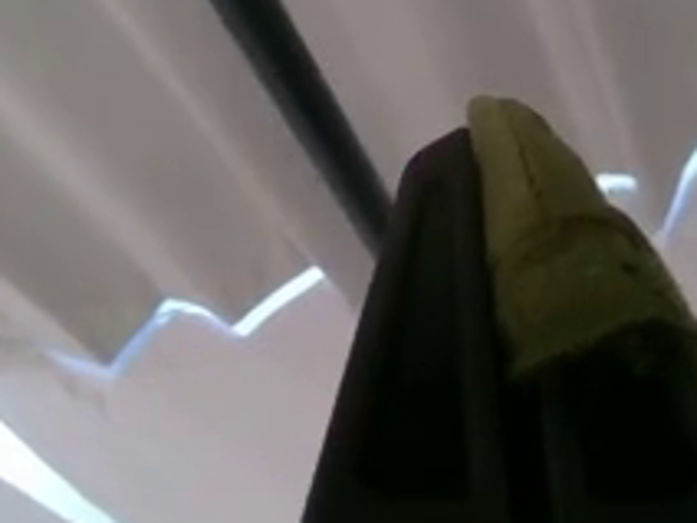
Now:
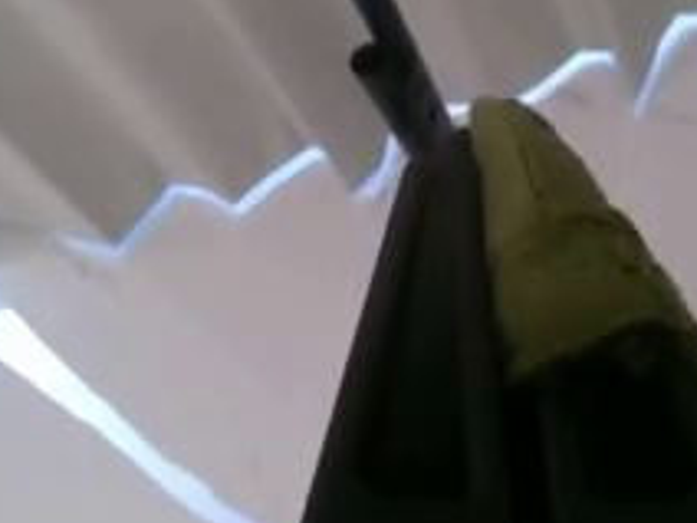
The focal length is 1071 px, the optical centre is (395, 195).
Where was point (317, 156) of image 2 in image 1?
[318, 276]
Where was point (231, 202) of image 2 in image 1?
[230, 322]
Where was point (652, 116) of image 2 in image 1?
[676, 251]
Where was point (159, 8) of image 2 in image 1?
[156, 137]
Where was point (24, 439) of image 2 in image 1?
out of view
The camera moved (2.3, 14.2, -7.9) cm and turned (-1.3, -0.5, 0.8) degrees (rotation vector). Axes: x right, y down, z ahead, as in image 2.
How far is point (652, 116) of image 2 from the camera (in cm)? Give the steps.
Match in image 1: (676, 251)
Lens distortion: small
Corrected for the turn = (676, 251) rotated by (1.3, 0.5, -0.8) degrees = (686, 223)
Parallax in y = 223 - 116 = 107 px
Pixels from centre = 223 - 195 = 28 px
Depth = (focal length · move down - pixels from centre · move ahead) / parallax = (1071 · 14.2 - 28 · (-7.9)) / 107 = (15208.2 - (-221.2)) / 107 = 15429.4 / 107 = 144.2 cm
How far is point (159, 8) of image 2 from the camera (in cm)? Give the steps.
Match in image 1: (156, 137)
Lens distortion: small
Corrected for the turn = (156, 137) rotated by (1.3, 0.5, -0.8) degrees = (164, 116)
Parallax in y = 116 - 8 = 108 px
Pixels from centre = 116 - 195 = -79 px
Depth = (focal length · move down - pixels from centre · move ahead) / parallax = (1071 · 14.2 - (-79) · (-7.9)) / 108 = (15208.2 - 624.1) / 108 = 14584.1 / 108 = 135.0 cm
